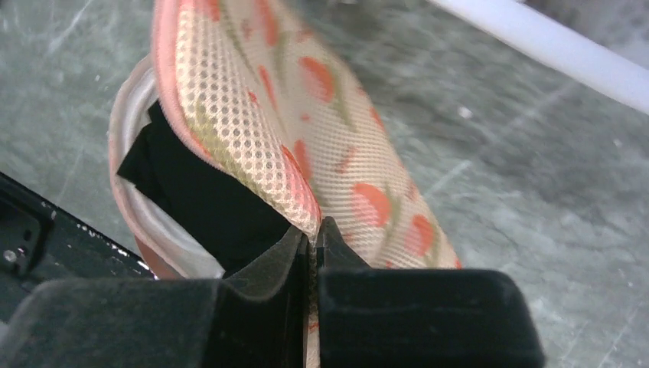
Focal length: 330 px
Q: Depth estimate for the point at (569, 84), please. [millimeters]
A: Maybe 215 mm.
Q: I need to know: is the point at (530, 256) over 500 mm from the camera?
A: Nope
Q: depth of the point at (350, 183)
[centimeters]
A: That's 17.1 cm.
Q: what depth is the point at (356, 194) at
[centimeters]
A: Its depth is about 17.0 cm.
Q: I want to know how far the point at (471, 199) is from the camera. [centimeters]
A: 23.2 cm.
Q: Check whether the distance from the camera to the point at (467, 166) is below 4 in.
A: Nope
